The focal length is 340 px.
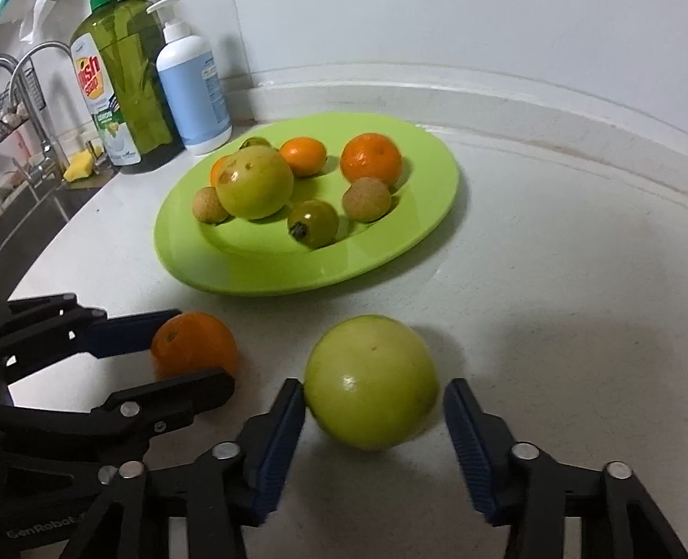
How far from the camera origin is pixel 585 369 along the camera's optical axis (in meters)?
0.126

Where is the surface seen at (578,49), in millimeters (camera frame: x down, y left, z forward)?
(-207, -196, 188)

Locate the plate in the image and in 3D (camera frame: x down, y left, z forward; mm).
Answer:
(414, 242), at (-19, -35, 168)

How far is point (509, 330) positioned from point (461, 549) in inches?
4.04

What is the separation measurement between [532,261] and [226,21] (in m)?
0.397

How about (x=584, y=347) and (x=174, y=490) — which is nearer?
(x=174, y=490)

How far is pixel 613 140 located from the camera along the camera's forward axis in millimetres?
219

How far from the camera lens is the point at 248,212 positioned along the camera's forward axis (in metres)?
0.201

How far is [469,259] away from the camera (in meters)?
0.181

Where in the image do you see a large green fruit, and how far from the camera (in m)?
[371, 381], 0.097 m

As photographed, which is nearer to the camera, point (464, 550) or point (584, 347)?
point (464, 550)

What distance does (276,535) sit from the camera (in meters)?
0.102

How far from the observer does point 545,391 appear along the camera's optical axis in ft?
0.407

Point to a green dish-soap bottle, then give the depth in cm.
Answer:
(121, 83), 25.5 cm

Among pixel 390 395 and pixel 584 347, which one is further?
pixel 584 347

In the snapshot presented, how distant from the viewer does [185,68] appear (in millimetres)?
259

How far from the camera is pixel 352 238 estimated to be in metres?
0.186

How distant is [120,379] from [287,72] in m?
0.337

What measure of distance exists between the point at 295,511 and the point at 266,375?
0.064 metres

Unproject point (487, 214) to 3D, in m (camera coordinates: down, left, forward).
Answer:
(-0.043, -0.093, 0.205)

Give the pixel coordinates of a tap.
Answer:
(44,137)
